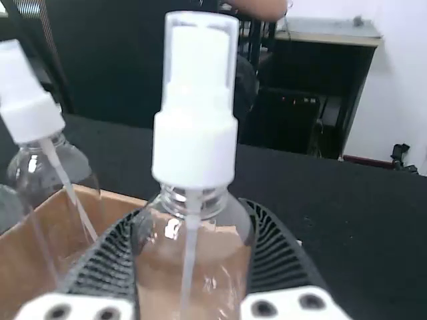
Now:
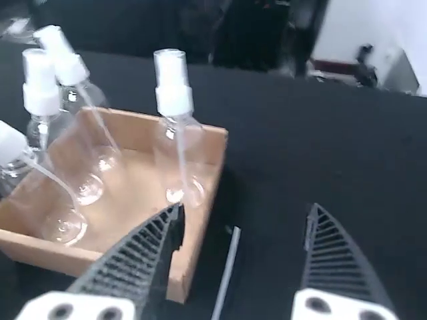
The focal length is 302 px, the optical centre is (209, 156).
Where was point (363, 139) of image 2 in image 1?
out of view
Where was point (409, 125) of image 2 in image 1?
out of view
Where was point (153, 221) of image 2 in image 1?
on the gripper
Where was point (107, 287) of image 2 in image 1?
on the gripper
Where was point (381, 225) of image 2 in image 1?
out of view
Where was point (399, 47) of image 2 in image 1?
out of view
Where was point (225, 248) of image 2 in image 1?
out of view
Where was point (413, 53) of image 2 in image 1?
out of view
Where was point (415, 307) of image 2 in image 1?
out of view
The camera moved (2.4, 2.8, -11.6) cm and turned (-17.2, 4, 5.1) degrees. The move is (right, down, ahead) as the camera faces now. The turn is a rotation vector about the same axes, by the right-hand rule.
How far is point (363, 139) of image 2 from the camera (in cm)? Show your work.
Same point in image 1: out of view, so can't triangulate
Estimated depth ≈ 33.7 cm
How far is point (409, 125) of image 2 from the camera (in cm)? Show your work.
Same point in image 1: out of view, so can't triangulate
Estimated depth ≈ 35.1 cm
